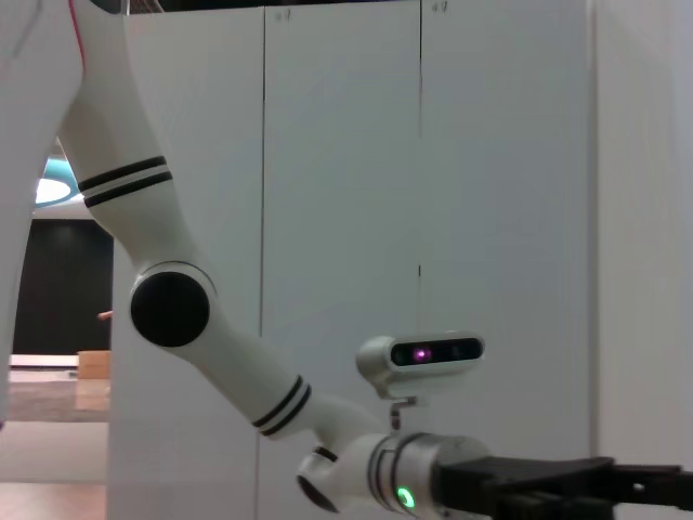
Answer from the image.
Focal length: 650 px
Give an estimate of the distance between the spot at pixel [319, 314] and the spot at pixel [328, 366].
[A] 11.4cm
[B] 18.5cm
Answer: A
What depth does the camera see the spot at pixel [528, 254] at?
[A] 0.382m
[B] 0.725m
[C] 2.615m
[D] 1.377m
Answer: D
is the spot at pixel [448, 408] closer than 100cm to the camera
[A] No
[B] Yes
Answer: A
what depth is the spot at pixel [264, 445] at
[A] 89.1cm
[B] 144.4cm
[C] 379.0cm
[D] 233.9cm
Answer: B
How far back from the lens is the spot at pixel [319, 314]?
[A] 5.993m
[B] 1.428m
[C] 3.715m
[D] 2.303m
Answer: B
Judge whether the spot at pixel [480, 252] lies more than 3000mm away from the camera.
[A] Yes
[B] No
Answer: B
